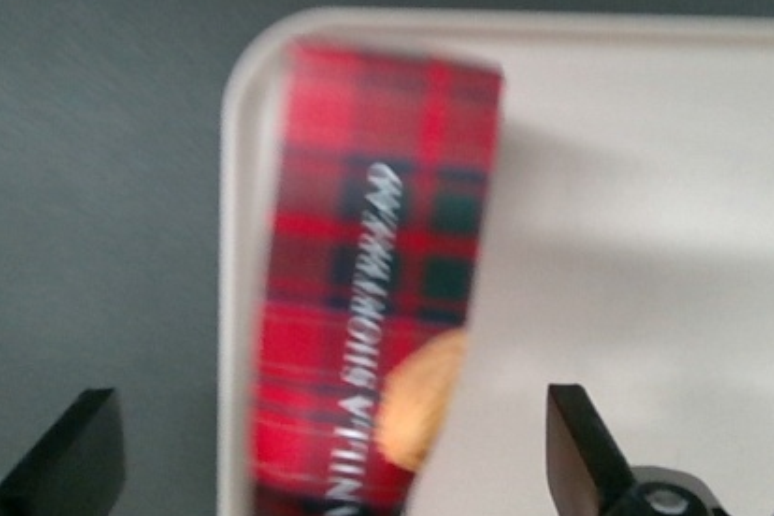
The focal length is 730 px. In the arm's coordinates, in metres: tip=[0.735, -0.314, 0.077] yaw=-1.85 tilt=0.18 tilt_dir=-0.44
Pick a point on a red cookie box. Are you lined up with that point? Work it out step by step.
Red cookie box: at (374, 339)
Going straight down, the gripper lands at: (329, 391)
Offset right in the image ~ 0.010 m
Offset up in the image ~ 0.020 m
Image right, in the arm's axes = (cos(yaw), sin(yaw)) = (cos(-1.85), sin(-1.85)) = (-0.276, -0.961)
Image up, in the arm's axes = (-sin(yaw), cos(yaw)) = (0.961, -0.276)
Move = offset right * image right + offset up * image up = 0.010 * (-0.276, -0.961) + 0.020 * (0.961, -0.276) = (0.016, -0.015) m
Target = tip + move = (0.735, -0.314) + (0.016, -0.015) = (0.751, -0.329) m
Distance to move = sqrt(0.016**2 + (-0.015)**2) = 0.022 m
Lined up (within 0.02 m)? 0.022 >= 0.02, so no
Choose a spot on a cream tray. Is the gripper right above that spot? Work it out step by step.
Cream tray: at (715, 264)
Going straight down, the gripper lands at: (329, 391)
Offset right in the image ~ 0.125 m
Offset up in the image ~ 0.017 m
Image right, in the arm's axes = (cos(yaw), sin(yaw)) = (cos(-1.85), sin(-1.85)) = (-0.276, -0.961)
Image up, in the arm's axes = (-sin(yaw), cos(yaw)) = (0.961, -0.276)
Move = offset right * image right + offset up * image up = 0.125 * (-0.276, -0.961) + 0.017 * (0.961, -0.276) = (-0.018, -0.125) m
Target = tip + move = (0.735, -0.314) + (-0.018, -0.125) = (0.717, -0.439) m
Distance to move = sqrt((-0.018)**2 + (-0.125)**2) = 0.126 m
Lined up (within 0.02 m)? 0.126 >= 0.02, so no
